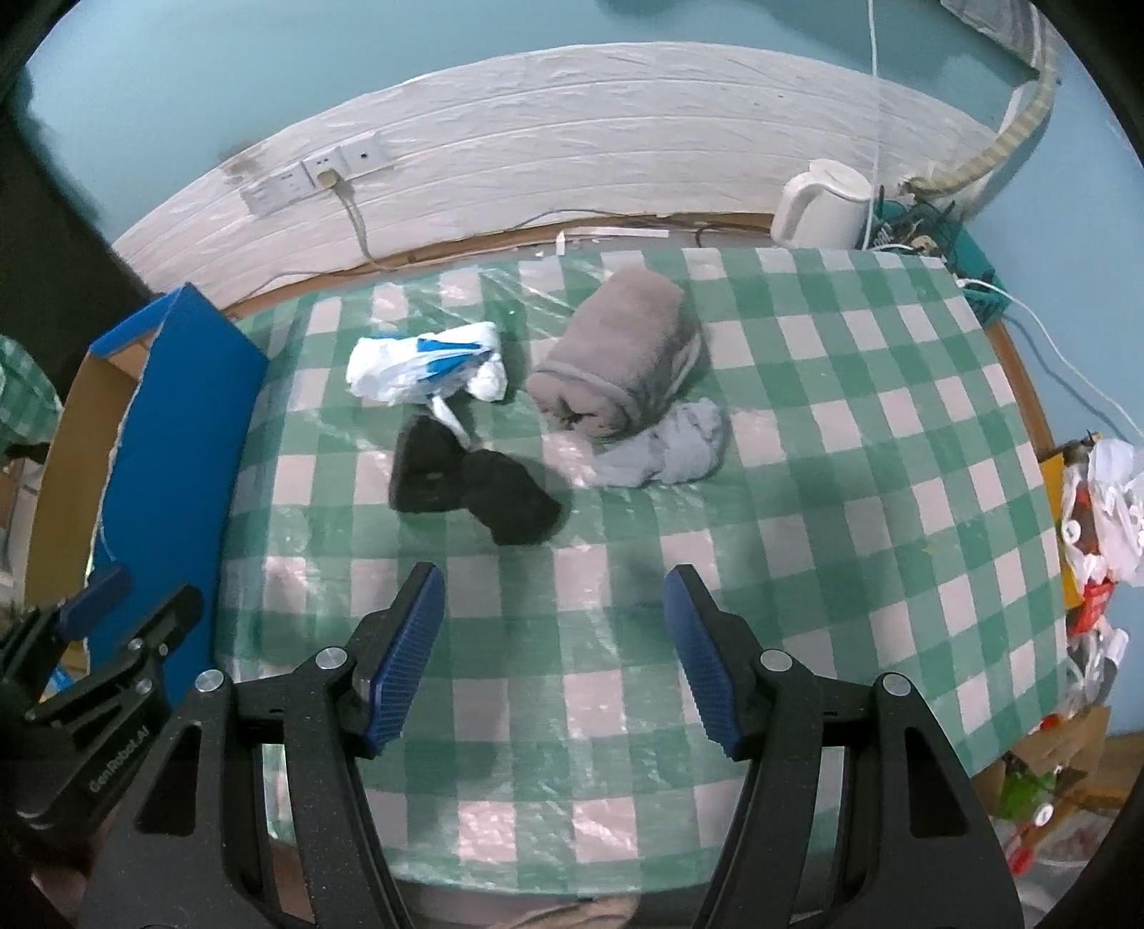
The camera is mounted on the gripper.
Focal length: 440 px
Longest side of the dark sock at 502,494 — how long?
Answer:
roughly 2.4 inches
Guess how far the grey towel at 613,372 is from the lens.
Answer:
roughly 8.5 inches
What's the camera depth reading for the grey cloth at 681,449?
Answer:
roughly 8.9 inches
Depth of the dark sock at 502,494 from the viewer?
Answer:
roughly 8.9 inches
